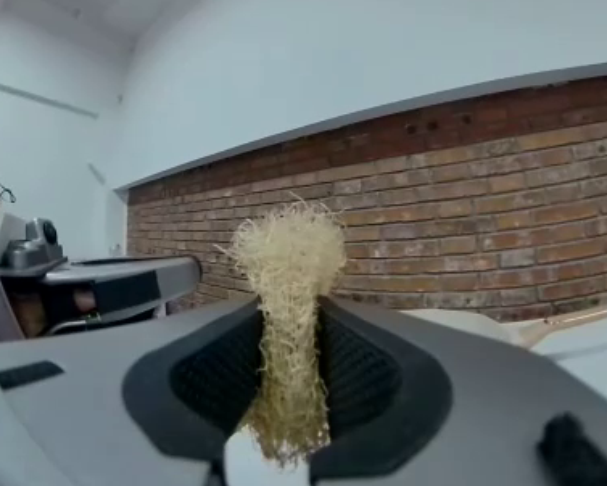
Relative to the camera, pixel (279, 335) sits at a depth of 0.100 metres.
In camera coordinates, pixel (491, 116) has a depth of 0.636 metres.
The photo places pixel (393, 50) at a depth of 0.639 metres.
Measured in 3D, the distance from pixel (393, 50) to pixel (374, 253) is 0.730 metres.
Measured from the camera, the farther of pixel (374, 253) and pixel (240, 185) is pixel (240, 185).
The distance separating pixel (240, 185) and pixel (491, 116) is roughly 1.139 metres.
